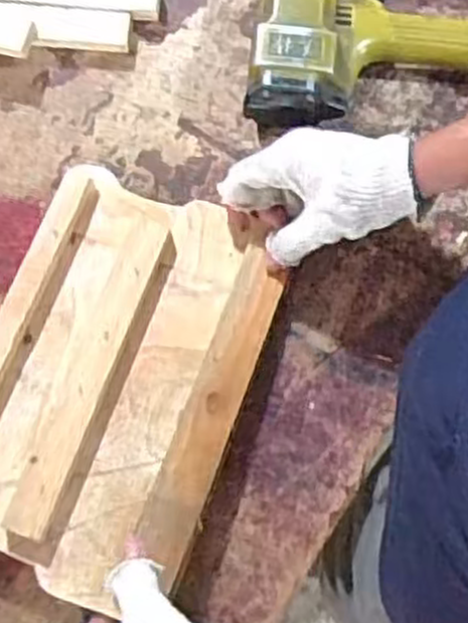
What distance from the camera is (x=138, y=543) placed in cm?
53.7

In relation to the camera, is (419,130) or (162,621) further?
(419,130)

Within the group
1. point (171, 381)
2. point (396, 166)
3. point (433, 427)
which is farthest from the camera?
point (171, 381)

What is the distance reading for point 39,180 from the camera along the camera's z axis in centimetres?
62.0

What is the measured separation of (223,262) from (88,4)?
243 millimetres

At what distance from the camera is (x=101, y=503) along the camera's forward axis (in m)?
0.558

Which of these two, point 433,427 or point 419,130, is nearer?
point 433,427

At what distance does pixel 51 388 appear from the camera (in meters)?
0.568

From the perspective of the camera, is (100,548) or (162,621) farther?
(100,548)

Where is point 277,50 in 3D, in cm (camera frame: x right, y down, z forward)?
(3.1, -18.7, 54.7)

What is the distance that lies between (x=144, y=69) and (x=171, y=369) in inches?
9.62

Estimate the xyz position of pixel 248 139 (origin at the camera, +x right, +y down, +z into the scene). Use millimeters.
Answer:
(11, -137, 614)

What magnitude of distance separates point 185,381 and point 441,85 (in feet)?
0.999

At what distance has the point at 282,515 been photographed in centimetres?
57.7

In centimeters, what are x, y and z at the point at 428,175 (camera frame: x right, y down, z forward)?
(12.6, -8.8, 49.9)

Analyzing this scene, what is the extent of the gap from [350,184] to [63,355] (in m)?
0.234

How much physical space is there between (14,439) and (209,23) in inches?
14.12

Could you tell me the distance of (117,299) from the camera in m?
0.576

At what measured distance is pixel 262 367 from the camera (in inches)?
23.20

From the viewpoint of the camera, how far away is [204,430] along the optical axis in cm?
56.2

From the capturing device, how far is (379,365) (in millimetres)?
586

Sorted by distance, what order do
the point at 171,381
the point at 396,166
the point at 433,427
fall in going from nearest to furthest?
1. the point at 433,427
2. the point at 396,166
3. the point at 171,381

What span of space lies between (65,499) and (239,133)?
11.71 inches
